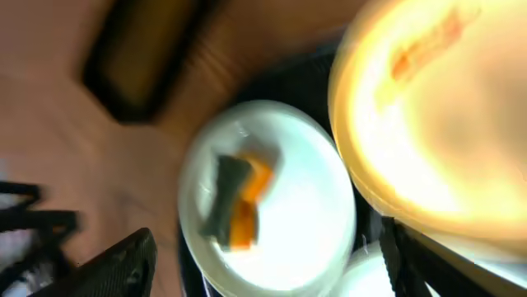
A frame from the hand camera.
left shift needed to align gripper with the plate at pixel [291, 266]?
No.
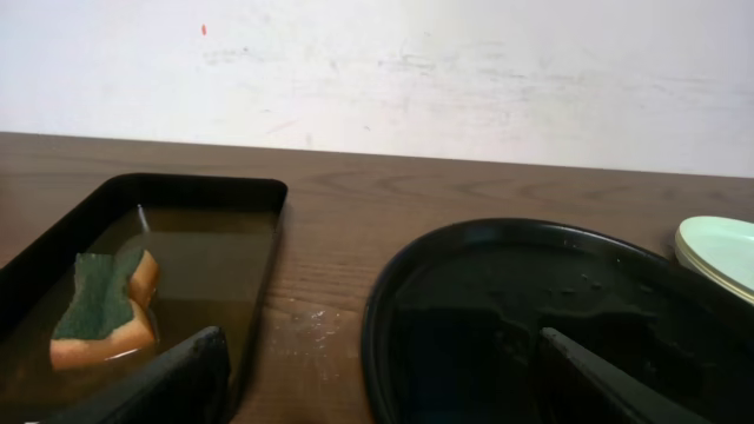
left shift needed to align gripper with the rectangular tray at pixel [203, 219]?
Yes.
